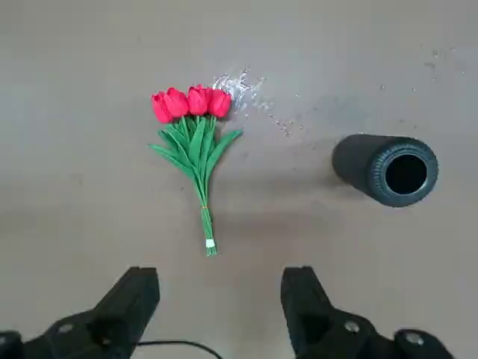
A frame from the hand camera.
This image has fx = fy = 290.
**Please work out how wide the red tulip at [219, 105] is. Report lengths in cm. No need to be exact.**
approx. 4 centimeters

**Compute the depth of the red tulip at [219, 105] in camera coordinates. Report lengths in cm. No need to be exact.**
approx. 51 centimeters

